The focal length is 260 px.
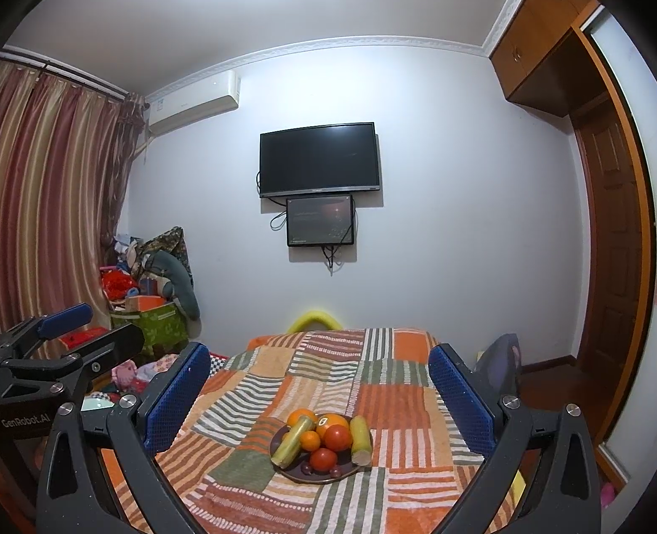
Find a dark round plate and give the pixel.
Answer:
[299,475]

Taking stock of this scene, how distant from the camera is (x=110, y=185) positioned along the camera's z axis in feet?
4.812

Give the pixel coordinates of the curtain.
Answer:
[52,206]

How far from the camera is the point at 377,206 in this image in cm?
150.8

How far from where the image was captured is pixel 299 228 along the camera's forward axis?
4.931 feet

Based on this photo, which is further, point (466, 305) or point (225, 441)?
point (466, 305)

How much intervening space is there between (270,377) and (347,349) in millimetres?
266

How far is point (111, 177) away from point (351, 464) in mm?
2354

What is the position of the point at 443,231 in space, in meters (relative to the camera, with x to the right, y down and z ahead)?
(0.698, -0.217, 1.464)

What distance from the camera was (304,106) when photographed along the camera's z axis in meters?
1.509

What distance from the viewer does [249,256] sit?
5.385 feet

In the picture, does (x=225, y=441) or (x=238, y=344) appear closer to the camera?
(x=225, y=441)

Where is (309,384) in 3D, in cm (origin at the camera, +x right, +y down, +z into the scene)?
(-5.0, 32.1, 66.1)

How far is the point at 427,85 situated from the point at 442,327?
1.642 m

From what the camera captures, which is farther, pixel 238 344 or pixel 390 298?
pixel 238 344

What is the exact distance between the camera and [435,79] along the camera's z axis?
4.480 ft

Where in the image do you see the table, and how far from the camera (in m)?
(393, 399), 0.558 m

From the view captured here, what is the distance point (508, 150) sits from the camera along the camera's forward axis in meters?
1.344

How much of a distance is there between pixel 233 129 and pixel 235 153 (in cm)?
20.2

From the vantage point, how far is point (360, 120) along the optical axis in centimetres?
147.3
